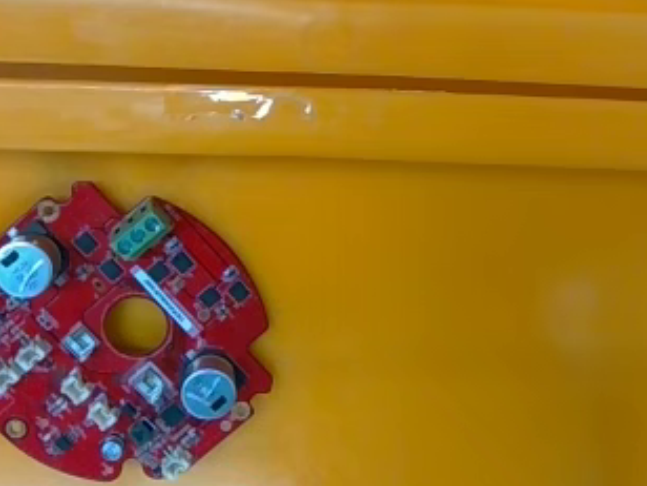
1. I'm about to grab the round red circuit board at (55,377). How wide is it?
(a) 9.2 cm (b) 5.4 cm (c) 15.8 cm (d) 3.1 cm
a
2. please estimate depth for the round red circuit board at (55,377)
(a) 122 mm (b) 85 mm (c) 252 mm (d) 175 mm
c
